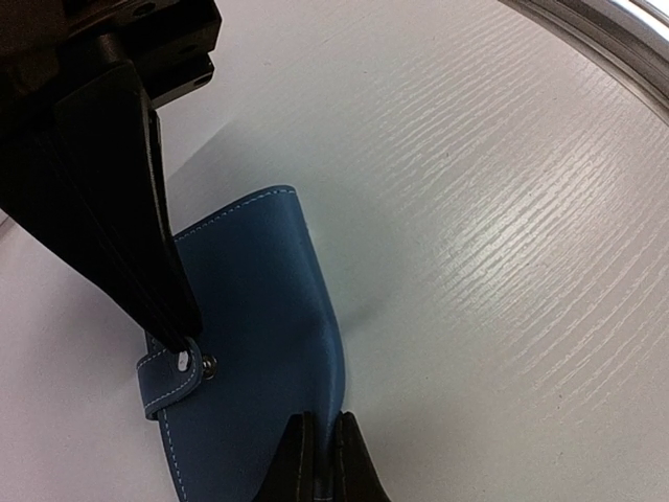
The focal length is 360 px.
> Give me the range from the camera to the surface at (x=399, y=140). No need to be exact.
5 inches.
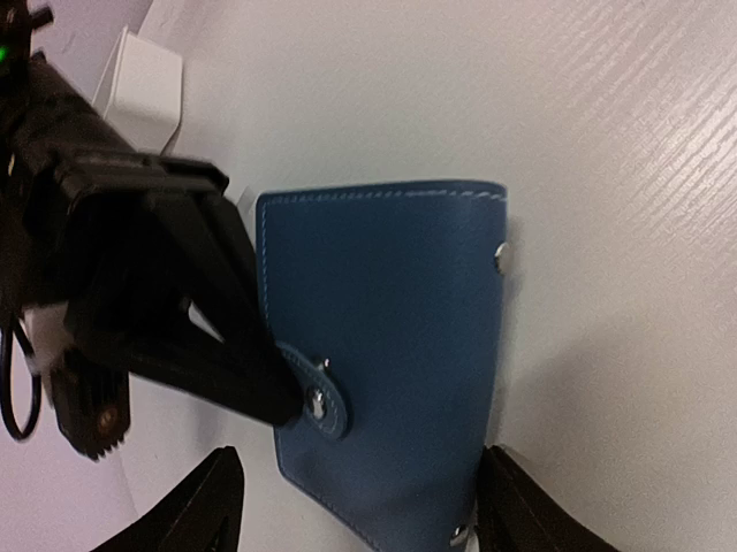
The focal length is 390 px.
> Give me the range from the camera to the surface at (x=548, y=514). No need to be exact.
2 inches.
